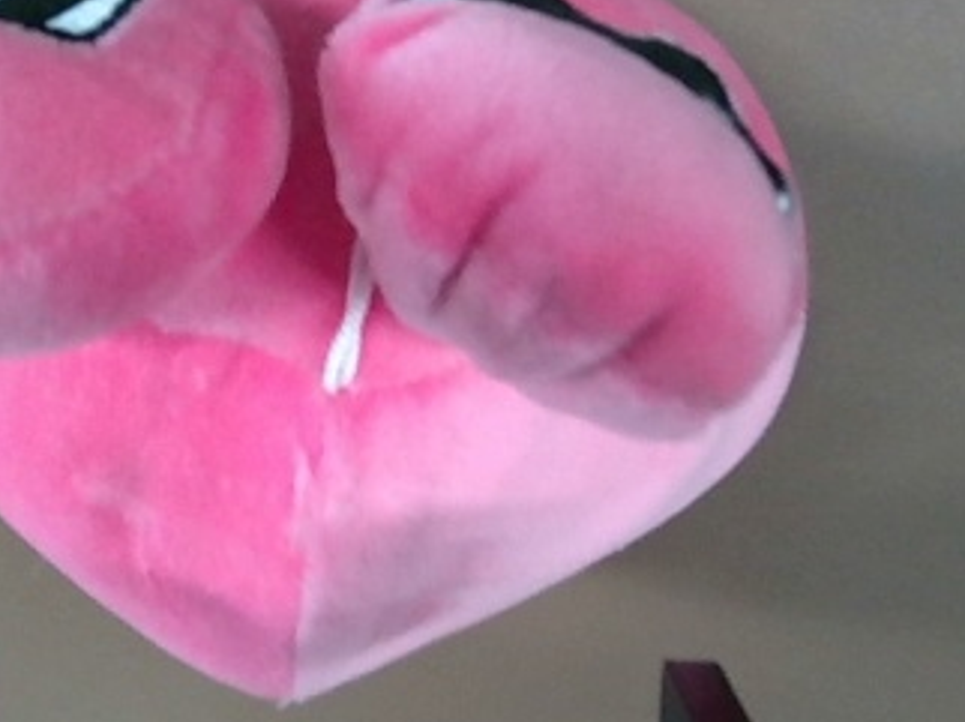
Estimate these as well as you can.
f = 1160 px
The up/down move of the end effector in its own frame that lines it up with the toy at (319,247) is 6.5cm up.
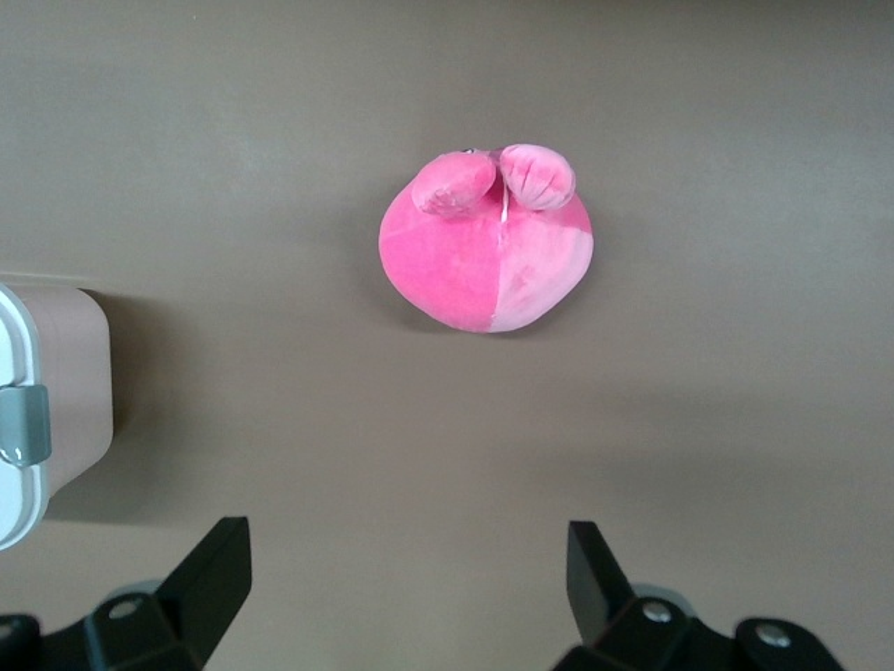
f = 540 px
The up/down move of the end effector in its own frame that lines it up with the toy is 10.5cm up.
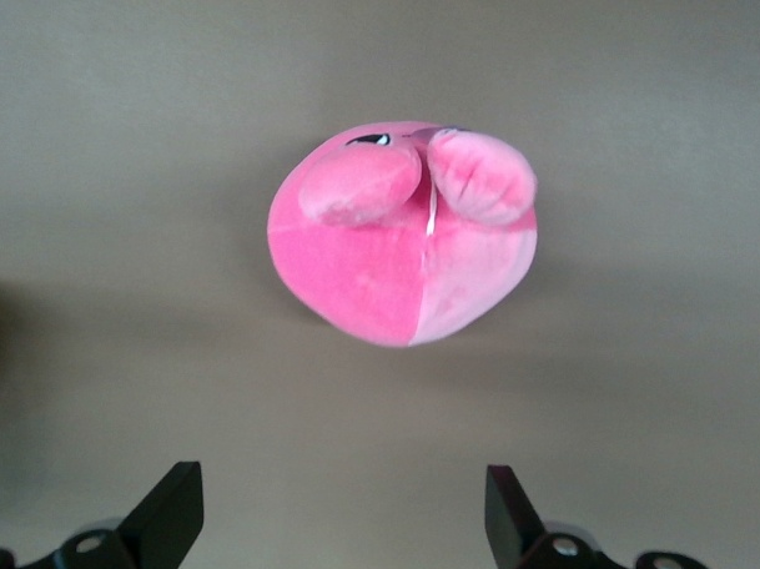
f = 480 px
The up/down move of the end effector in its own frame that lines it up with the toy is 8.7cm up.
